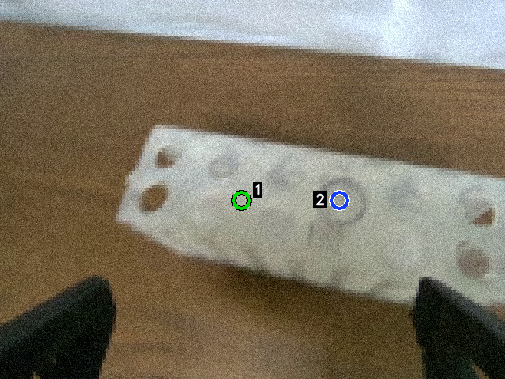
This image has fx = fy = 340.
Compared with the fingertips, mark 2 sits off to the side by 31 millimeters to the right.
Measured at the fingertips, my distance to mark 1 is 73 millimeters.
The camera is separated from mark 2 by 160 millimeters.
